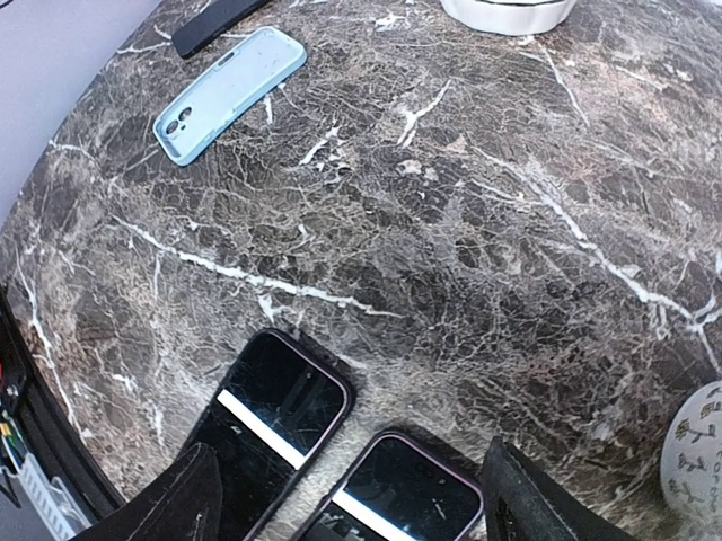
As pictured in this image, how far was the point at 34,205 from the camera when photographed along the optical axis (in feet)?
1.237

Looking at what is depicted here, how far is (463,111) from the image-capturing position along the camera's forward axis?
0.817ft

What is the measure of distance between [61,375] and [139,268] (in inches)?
5.53

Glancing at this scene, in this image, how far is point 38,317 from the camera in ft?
1.037

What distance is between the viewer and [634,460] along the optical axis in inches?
6.32

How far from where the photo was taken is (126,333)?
27.4cm

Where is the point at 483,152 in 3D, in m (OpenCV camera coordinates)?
(0.087, -0.078, 0.236)

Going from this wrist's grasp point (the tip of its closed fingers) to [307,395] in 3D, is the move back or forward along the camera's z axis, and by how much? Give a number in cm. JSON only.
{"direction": "forward", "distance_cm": 11.7}

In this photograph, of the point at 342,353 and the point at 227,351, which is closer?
the point at 342,353

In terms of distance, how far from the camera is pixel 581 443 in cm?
17.4

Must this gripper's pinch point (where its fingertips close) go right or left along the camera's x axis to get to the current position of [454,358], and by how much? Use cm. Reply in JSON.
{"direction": "right", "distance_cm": 5.7}

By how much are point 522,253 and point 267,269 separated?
162 millimetres

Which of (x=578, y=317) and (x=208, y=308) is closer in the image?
(x=578, y=317)

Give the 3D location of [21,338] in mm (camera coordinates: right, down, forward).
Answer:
(-366, 75, 318)

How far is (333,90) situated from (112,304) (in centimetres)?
25.6

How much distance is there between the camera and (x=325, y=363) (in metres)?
0.216

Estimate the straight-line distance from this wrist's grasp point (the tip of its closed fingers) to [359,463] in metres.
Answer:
0.113

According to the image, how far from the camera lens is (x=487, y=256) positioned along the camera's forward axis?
0.714 feet

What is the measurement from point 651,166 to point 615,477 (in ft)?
0.656

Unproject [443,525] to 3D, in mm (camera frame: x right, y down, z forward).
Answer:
(50, 135, 171)

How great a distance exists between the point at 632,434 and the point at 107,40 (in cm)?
74.6

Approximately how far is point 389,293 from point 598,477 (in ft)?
0.548

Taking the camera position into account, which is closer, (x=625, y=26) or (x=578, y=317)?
(x=578, y=317)

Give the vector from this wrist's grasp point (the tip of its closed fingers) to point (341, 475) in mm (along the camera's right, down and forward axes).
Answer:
(-6, 67, 111)

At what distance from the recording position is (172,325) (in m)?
0.263
